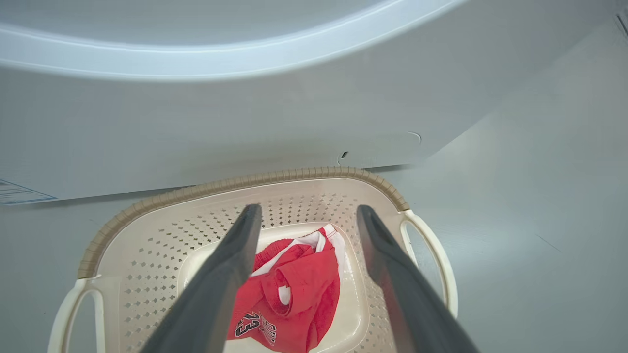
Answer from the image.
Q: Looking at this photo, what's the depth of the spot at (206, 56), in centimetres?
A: Depth: 14.2 centimetres.
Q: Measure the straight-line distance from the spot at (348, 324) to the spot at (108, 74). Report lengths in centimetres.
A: roughly 36.8 centimetres
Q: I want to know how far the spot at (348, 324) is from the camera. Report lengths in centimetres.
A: About 32.4 centimetres from the camera.
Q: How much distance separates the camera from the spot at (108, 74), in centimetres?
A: It's 14.3 centimetres away.
